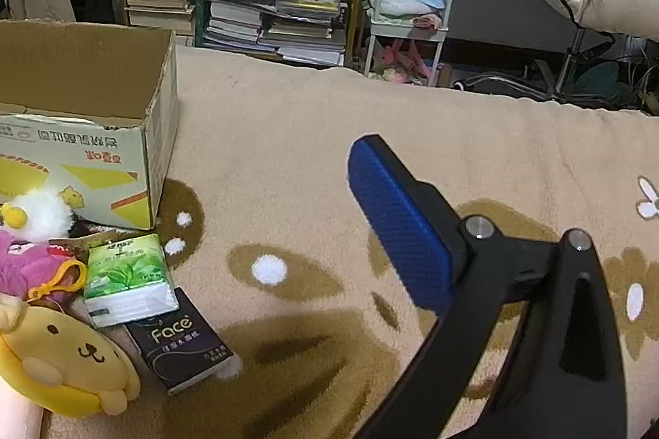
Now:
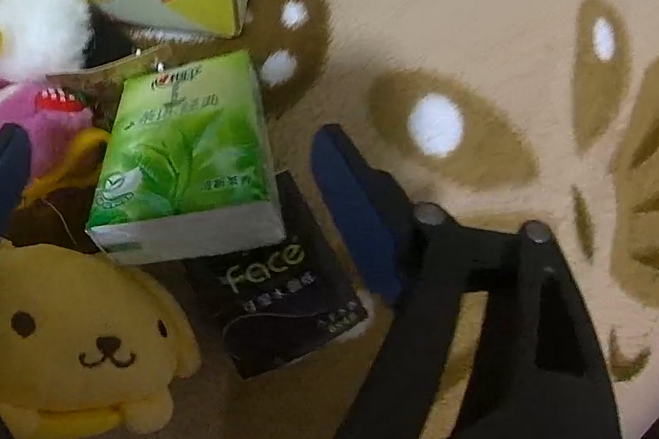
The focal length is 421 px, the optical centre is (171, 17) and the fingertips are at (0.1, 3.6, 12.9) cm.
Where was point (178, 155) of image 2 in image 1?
[126, 270]
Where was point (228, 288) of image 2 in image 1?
[153, 339]
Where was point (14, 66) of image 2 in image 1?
[31, 234]
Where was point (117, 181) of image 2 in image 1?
[97, 281]
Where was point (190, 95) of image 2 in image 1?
[129, 250]
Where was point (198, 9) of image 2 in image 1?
[130, 213]
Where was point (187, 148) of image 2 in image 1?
[130, 267]
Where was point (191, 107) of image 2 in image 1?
[130, 254]
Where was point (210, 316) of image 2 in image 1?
[145, 355]
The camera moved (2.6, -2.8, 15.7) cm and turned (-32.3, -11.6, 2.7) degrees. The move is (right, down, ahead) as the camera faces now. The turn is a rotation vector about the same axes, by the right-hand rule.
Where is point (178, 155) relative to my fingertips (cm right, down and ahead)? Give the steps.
Match in image 1: (126, 270)
Lens distortion: too large to triangulate
Depth ≈ 11.8 cm
Right of the camera = (x − centre x) × depth / focal length = (178 − 171) × 11.8 / 421 = 0.2 cm
Down from the camera = (y − centre y) × depth / focal length = (155 − 17) × 11.8 / 421 = 3.9 cm
Offset = (right, down, depth) − fingertips = (0.2, 3.9, 11.8) − (0.1, 3.6, 12.9) = (0.1, 0.3, -1.1) cm
If I closed now, would that point be between the fingertips? yes
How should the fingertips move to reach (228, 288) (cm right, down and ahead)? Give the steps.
Match in image 1: (153, 339)
Lens distortion: too large to triangulate
Depth ≈ 11.5 cm
Right of the camera ≈ 1.8 cm
Down from the camera ≈ 8.8 cm
Offset = (right, down, depth) − fingertips = (1.8, 8.8, 11.5) − (0.1, 3.6, 12.9) = (1.7, 5.2, -1.4) cm
If I closed now, would that point be between the fingertips? no
